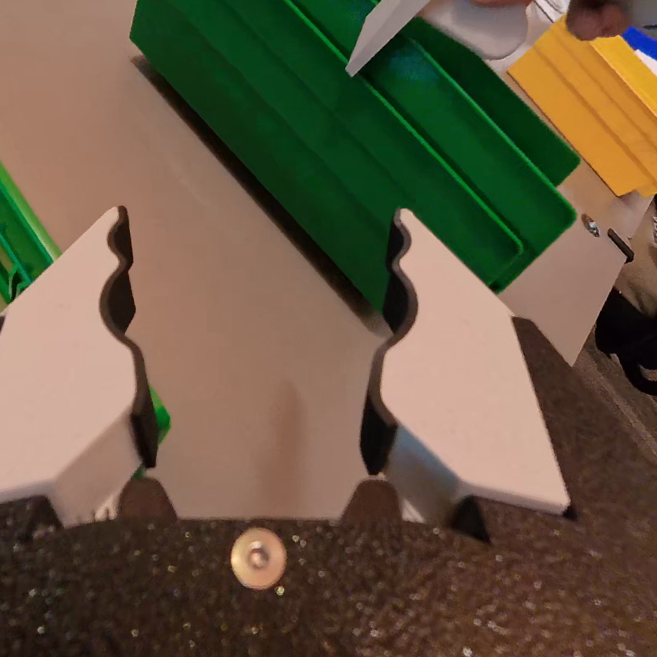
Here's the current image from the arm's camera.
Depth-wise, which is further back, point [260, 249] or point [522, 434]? point [260, 249]
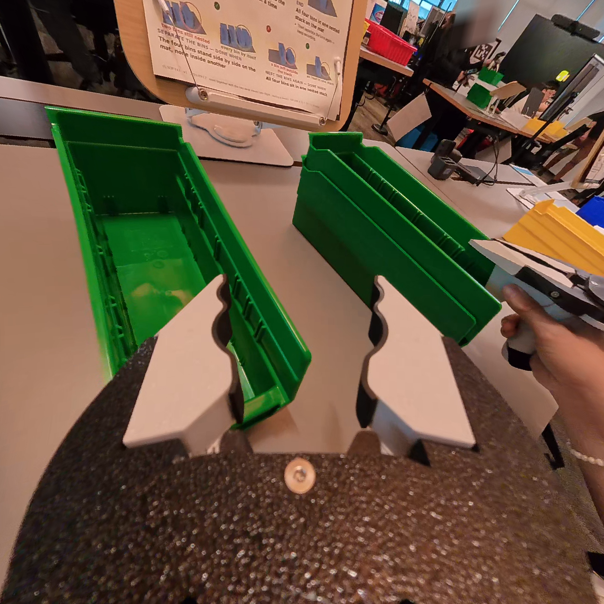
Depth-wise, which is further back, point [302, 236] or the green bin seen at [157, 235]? point [302, 236]
